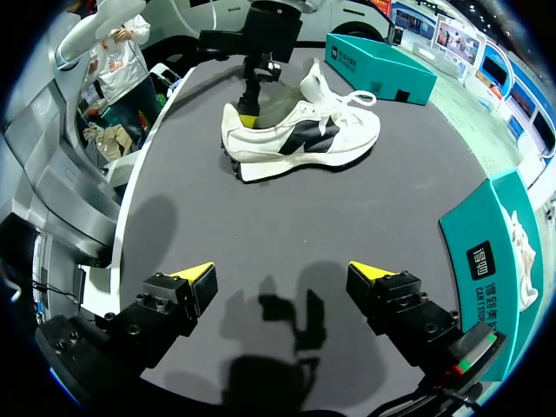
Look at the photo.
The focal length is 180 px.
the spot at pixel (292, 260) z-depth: 0.244 metres
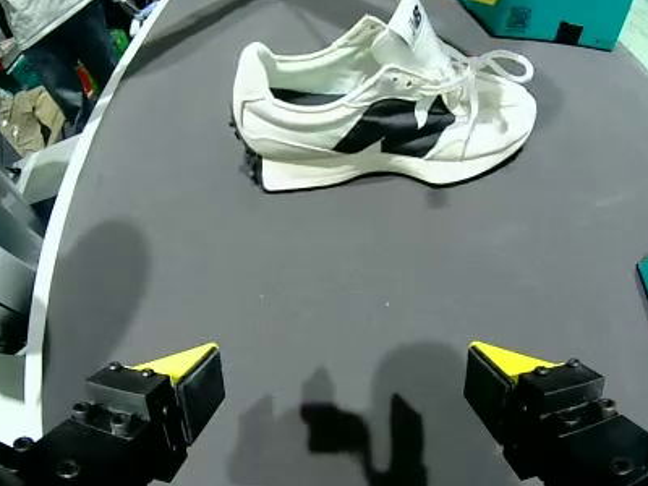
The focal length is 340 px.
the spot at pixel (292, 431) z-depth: 0.219 metres
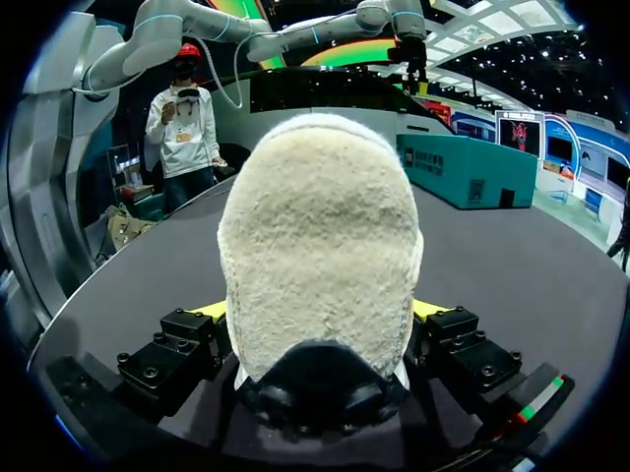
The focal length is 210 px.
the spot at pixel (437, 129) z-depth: 2.320 metres
